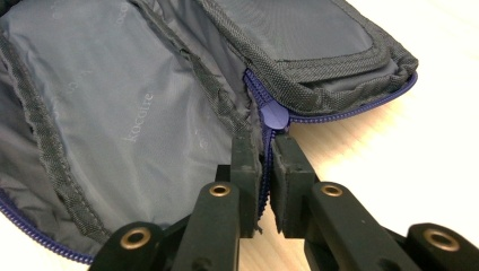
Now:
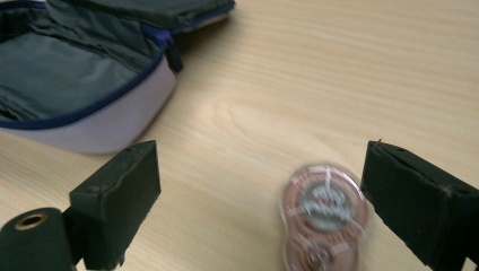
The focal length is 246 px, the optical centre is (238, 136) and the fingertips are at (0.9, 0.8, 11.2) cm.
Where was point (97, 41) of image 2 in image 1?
[186, 36]
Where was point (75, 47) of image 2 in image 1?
[153, 33]
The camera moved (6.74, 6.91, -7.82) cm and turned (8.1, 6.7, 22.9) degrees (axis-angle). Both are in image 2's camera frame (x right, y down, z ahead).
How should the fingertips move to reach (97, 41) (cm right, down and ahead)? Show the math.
In image 1: (186, 36)
Lens distortion: small
With the camera's turn undone = (186, 36) rotated by (-8.1, -6.7, -22.9) degrees = (130, 104)
Disparity in y = 104 − 41 = 63 px
Pixels from centre = 104 − 136 = -32 px
Depth = (focal length × move down − pixels from centre × move ahead) / disparity = (246 × 6.91 − (-32) × (-7.82)) / 63 = (1699.86 − 250.24) / 63 = 1449.62 / 63 = 23.0 cm
Right of the camera ≈ -13.3 cm
Down from the camera ≈ -9.0 cm
Offset = (right, down, depth) − fingertips = (-13.3, -9.0, 23.0) − (0.9, 0.8, 11.2) = (-14.2, -9.8, 11.8) cm
Between the fingers? no
